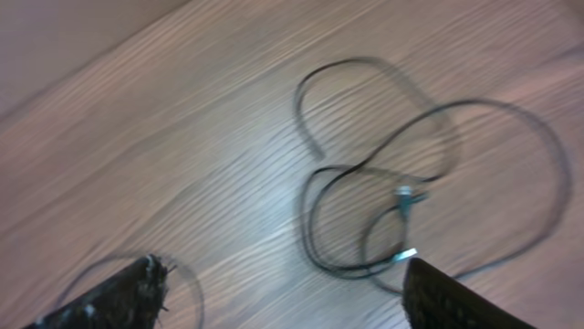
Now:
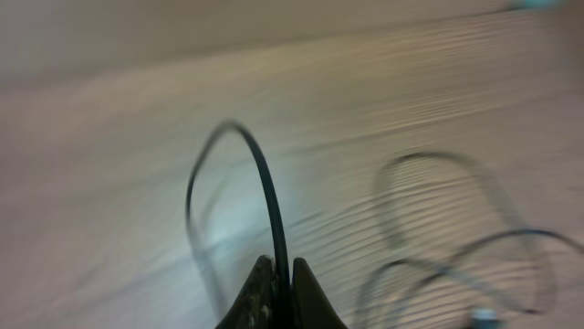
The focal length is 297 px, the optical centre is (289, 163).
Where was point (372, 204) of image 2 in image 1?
[295, 125]
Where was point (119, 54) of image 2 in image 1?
[54, 73]
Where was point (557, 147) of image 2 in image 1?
[472, 12]
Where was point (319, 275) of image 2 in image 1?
[261, 197]
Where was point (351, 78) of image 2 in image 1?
[250, 18]
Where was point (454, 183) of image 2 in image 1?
[366, 84]
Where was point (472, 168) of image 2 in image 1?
[381, 64]
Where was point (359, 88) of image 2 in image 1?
[258, 25]
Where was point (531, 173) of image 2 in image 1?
[444, 48]
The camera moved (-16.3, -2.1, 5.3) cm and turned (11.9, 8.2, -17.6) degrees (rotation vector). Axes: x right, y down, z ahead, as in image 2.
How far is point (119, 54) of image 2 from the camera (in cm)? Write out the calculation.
Match in image 1: (54, 73)
Lens distortion: small
Corrected for the turn = (54, 73) rotated by (-11.9, -8.2, 17.6) degrees = (29, 54)
Shift in x = 29 - 119 = -90 px
Pixels from centre = 29 - 289 = -260 px
Depth = (focal length × move right - pixels from centre × move ahead) / shift = (297 × (-16.3) - (-260) × 5.3) / (-90) = (-4841.1 - (-1378)) / (-90) = -3463.1 / (-90) = 38.5 cm
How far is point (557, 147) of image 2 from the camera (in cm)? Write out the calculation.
Match in image 1: (472, 12)
Lens distortion: small
Corrected for the turn = (472, 12) rotated by (-11.9, -8.2, 17.6) degrees = (432, 137)
Shift in x = 432 - 557 = -125 px
Pixels from centre = 432 - 289 = 143 px
Depth = (focal length × move right - pixels from centre × move ahead) / shift = (297 × (-16.3) - 143 × 5.3) / (-125) = (-4841.1 - 757.9) / (-125) = -5599 / (-125) = 44.8 cm
